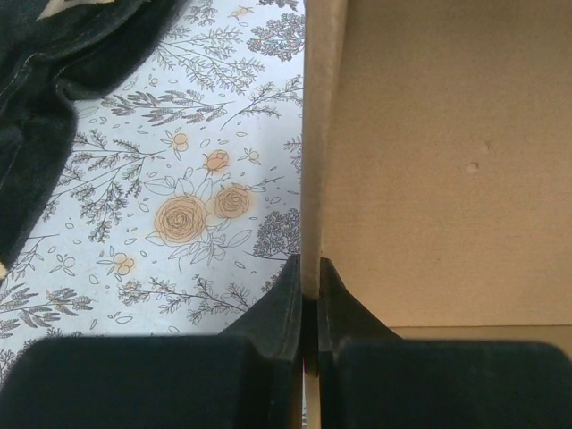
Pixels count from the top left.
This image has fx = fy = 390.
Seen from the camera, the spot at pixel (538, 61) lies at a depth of 14.7 cm.
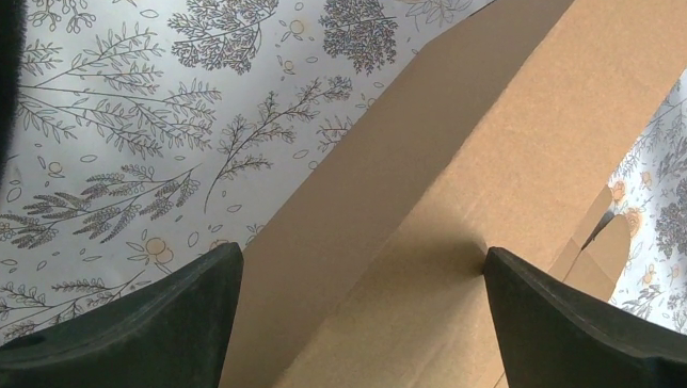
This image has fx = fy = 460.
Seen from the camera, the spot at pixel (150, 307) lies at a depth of 9.3 cm.
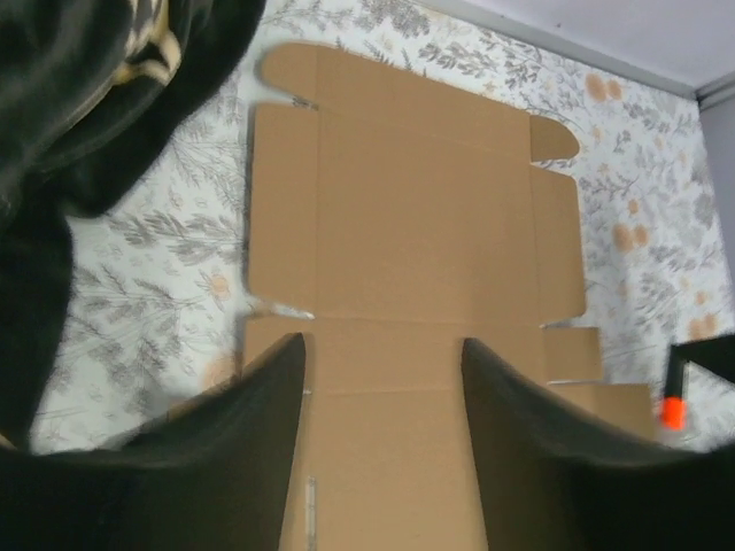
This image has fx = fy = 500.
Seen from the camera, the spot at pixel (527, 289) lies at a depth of 50.7 cm.
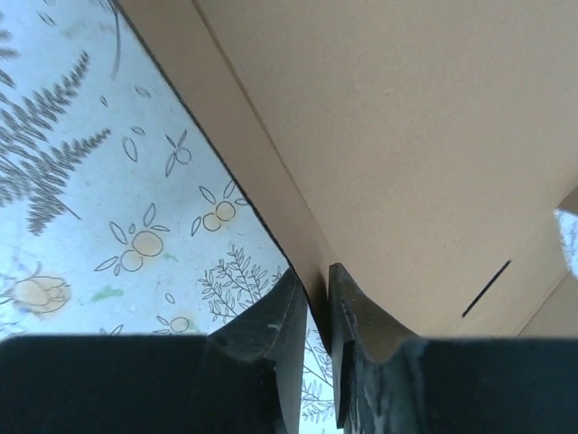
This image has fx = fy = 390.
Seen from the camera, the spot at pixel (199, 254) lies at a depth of 18.7 cm.
